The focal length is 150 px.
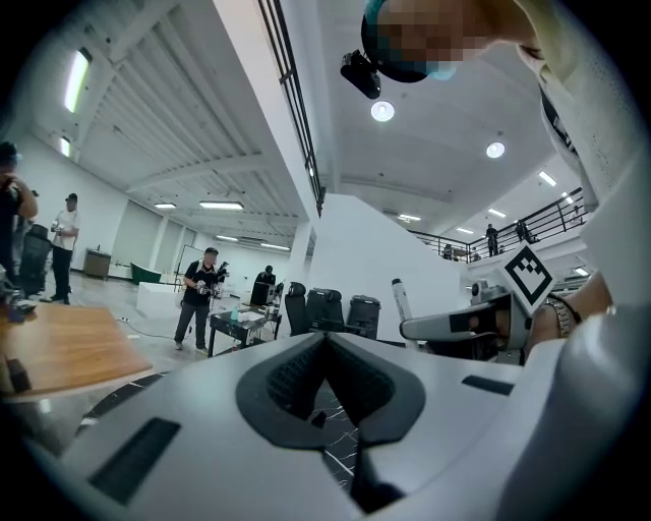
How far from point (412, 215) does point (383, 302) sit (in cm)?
504.2

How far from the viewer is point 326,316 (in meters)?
2.248

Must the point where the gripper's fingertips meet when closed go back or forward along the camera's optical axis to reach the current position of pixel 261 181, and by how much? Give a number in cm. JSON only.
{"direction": "forward", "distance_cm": 222.8}

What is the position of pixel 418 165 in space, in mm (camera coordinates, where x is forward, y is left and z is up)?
(3881, -2897, 2939)

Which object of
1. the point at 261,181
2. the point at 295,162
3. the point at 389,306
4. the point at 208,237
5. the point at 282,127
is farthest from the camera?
the point at 208,237

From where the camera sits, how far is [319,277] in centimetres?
365.8

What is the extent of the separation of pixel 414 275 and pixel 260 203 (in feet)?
13.275

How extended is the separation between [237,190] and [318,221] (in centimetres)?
206.9

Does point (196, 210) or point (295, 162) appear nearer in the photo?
point (295, 162)

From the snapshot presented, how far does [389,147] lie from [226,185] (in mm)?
4258

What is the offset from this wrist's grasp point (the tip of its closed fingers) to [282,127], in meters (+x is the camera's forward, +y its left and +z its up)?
(1.166, 0.453, 1.435)

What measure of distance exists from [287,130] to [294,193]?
91.5 cm

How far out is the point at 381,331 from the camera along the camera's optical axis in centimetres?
335.2

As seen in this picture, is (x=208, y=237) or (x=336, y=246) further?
(x=208, y=237)

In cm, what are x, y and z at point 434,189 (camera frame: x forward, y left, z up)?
(460.1, -399.3, 256.0)

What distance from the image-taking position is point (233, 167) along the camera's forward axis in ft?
5.796

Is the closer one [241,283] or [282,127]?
[282,127]

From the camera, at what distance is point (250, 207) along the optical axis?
3.395 metres

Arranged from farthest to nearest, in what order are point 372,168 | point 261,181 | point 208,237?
point 208,237, point 372,168, point 261,181

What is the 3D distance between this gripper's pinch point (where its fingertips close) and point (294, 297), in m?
1.658

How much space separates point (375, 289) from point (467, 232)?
6873mm

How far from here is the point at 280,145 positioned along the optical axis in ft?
4.403

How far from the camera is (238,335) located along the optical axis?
1384mm

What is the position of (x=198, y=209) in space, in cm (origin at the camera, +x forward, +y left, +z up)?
(387.9, 394.6, 159.6)

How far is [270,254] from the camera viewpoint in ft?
19.749

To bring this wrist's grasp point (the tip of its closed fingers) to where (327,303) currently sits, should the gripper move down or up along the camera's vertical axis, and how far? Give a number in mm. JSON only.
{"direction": "down", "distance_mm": 620}

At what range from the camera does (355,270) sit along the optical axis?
11.928 feet
